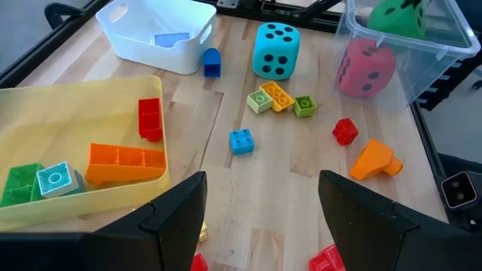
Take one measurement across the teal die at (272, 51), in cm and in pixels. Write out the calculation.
Real size ≈ 7.7 cm
Endpoints: (255, 48), (296, 55)
Apparent size = √((296 − 255)² + (55 − 48)²) = 42 px
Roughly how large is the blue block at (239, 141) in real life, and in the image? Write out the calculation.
Real size ≈ 3.6 cm
Endpoints: (230, 144), (252, 139)
Apparent size = √((252 − 230)² + (144 − 139)²) = 23 px
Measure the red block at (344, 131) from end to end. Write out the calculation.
Real size ≈ 3.9 cm
Endpoints: (338, 122), (351, 142)
Apparent size = √((351 − 338)² + (142 − 122)²) = 24 px
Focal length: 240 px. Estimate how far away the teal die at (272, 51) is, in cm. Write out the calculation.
Depth = focal length × real size / apparent size = 240 × 7.7 / 42 = 44.0 cm
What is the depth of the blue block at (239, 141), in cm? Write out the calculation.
Depth = focal length × real size / apparent size = 240 × 3.6 / 23 = 37.6 cm
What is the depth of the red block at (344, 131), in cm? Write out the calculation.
Depth = focal length × real size / apparent size = 240 × 3.9 / 24 = 39.0 cm
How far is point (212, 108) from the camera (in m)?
0.435
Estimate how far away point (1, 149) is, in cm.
35.5
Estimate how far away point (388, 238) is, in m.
0.064
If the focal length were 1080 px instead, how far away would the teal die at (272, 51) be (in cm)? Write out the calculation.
Depth = focal length × real size / apparent size = 1080 × 7.7 / 42 = 198.0 cm
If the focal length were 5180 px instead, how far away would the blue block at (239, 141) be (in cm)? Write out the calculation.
Depth = focal length × real size / apparent size = 5180 × 3.6 / 23 = 810.8 cm
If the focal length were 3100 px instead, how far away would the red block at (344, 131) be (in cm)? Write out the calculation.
Depth = focal length × real size / apparent size = 3100 × 3.9 / 24 = 503.8 cm
